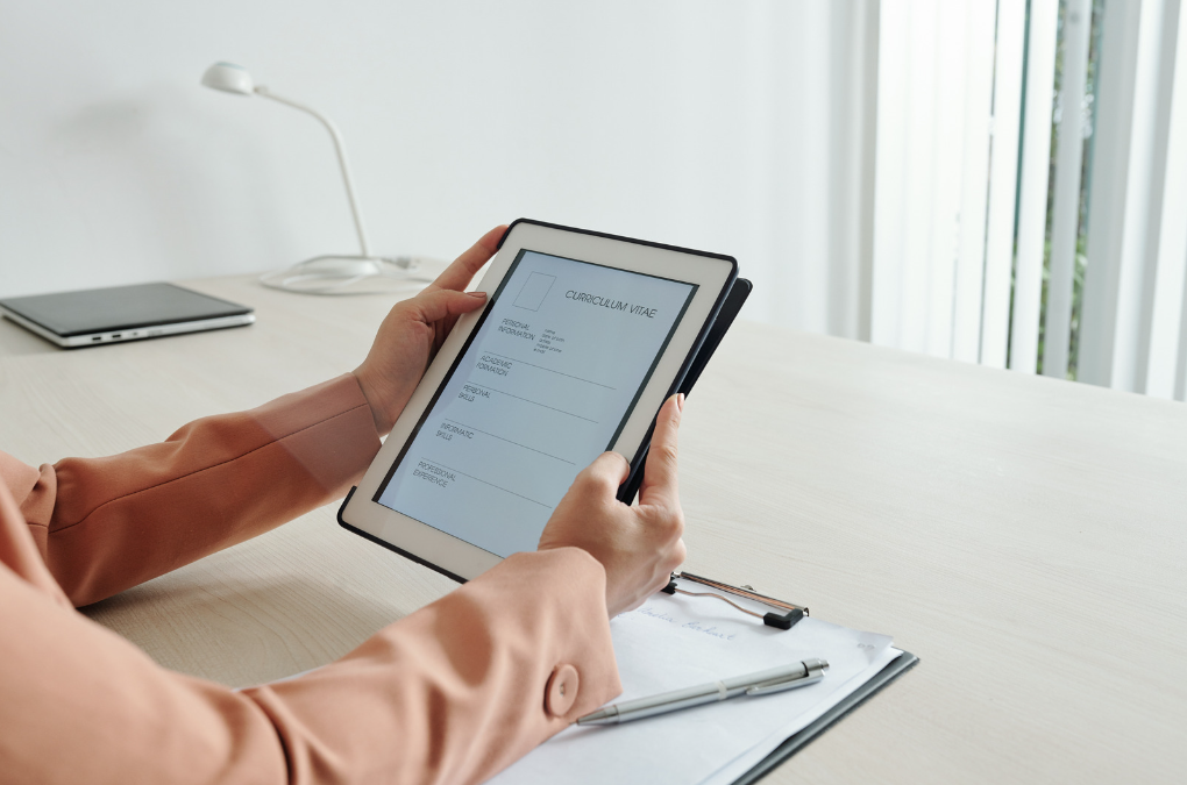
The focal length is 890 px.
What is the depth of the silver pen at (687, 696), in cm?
46.3
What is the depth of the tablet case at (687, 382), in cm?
54.6
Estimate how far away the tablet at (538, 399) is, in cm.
57.6
